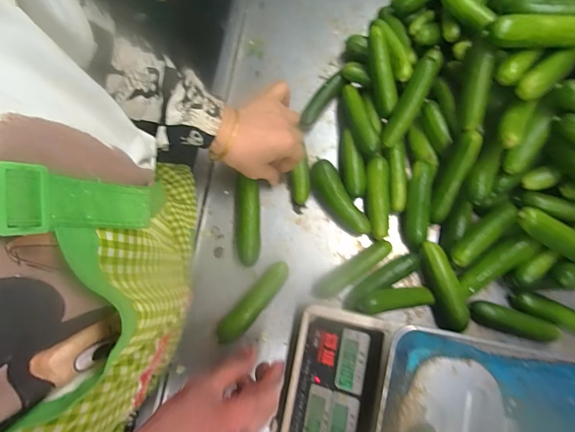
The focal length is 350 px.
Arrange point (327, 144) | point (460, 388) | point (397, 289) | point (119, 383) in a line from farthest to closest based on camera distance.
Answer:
point (327, 144) > point (397, 289) > point (460, 388) > point (119, 383)

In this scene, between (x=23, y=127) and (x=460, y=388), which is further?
(x=460, y=388)

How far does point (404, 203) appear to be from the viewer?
1.566 ft

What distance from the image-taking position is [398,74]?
0.480m

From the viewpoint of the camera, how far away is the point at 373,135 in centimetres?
47.5

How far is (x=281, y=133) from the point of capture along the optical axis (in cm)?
41.1

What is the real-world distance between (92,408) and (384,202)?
0.385 metres

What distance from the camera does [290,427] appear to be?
1.366 ft

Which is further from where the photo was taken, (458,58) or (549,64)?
(458,58)

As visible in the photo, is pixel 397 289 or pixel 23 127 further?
pixel 397 289

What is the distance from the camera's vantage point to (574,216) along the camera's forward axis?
0.421 meters

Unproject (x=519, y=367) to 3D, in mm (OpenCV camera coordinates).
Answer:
(239, 156, 361)

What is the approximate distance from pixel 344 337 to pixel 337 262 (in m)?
0.110

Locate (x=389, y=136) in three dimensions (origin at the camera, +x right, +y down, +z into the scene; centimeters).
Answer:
(14.0, -10.8, 47.9)

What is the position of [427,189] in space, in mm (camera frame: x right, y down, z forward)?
(185, -35, 462)

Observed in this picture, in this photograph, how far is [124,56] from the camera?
33.3 cm

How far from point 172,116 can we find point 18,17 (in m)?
0.191

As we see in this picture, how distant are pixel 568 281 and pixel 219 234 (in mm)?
436

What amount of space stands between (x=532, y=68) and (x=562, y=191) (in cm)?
15.1

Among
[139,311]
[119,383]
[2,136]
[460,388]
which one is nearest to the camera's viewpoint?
[2,136]

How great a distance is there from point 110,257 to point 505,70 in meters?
0.444

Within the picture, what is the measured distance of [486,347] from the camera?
360 millimetres

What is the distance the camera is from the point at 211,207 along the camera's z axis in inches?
19.86
